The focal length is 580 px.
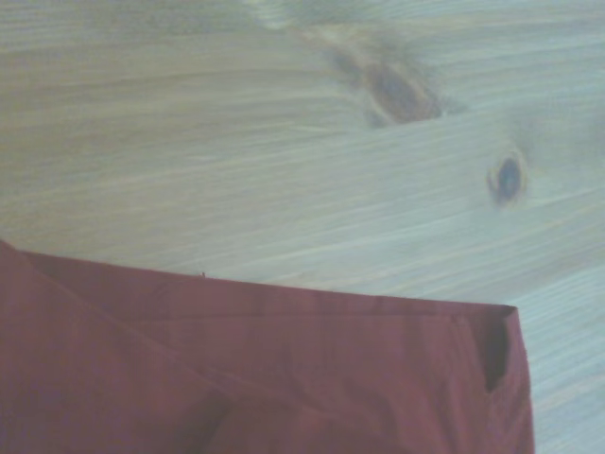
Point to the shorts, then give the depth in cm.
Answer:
(284, 378), 20.0 cm

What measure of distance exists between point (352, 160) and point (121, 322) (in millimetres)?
103

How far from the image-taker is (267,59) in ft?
0.713

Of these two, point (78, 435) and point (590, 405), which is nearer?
point (78, 435)

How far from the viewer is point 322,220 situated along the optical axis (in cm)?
21.6

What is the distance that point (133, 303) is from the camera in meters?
0.184

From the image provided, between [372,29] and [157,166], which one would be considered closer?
[157,166]

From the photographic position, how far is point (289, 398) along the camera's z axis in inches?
7.82

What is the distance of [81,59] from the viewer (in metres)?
0.192

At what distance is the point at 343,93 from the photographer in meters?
0.228

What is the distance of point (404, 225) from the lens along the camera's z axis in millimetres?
229

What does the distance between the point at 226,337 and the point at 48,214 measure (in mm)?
68

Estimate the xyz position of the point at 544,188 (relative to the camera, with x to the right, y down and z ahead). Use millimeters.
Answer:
(108, -18, 260)

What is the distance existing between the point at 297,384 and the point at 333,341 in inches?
0.78

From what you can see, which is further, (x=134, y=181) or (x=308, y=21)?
(x=308, y=21)

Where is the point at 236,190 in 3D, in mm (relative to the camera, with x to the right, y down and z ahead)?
(-23, -14, 205)

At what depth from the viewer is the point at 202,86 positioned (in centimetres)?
20.6

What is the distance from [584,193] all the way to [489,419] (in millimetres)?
114
